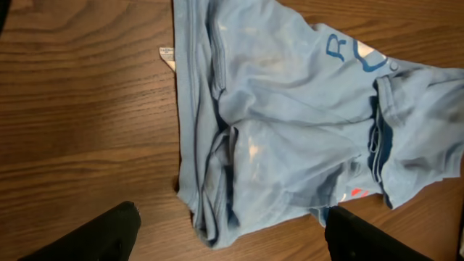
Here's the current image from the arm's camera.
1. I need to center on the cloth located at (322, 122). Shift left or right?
right
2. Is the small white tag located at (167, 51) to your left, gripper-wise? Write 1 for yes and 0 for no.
1
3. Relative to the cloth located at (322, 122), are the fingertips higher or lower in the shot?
lower
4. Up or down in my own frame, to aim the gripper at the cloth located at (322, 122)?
down
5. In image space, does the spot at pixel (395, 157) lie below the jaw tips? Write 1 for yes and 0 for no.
0
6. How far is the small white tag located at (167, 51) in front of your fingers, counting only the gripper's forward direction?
~15.2 centimeters
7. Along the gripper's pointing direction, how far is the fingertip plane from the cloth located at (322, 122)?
~19.3 centimeters
